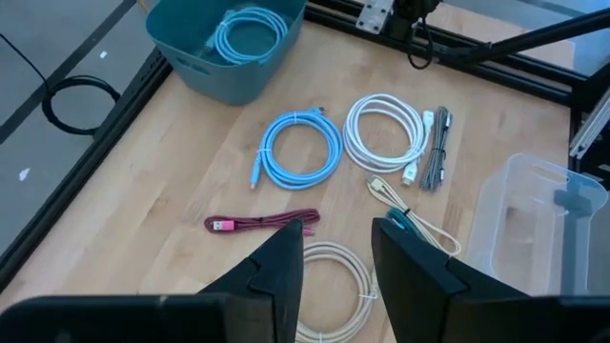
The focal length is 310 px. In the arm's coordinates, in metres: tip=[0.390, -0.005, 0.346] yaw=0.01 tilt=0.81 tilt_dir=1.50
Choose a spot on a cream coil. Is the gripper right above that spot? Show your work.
Cream coil: at (334, 286)
Where the gripper would land: (292, 301)
Error right in the picture ≈ 0.057 m
Error up in the picture ≈ 0.019 m
Picture right, in the arm's axes = (cos(yaw), sin(yaw)) = (cos(0.01), sin(0.01)) = (1.000, 0.010)
Picture up, in the arm's axes = (-sin(yaw), cos(yaw)) = (-0.010, 1.000)
Move = error right × picture right + error up × picture up = 0.057 × (1.000, 0.010) + 0.019 × (-0.010, 1.000) = (0.057, 0.020) m
Target = tip + move = (0.390, -0.005) + (0.057, 0.020) = (0.447, 0.015) m
Distance to move = √(0.057² + 0.020²) = 0.060 m
Lined up (within 0.02 m)? 0.060 ≥ 0.02, so no
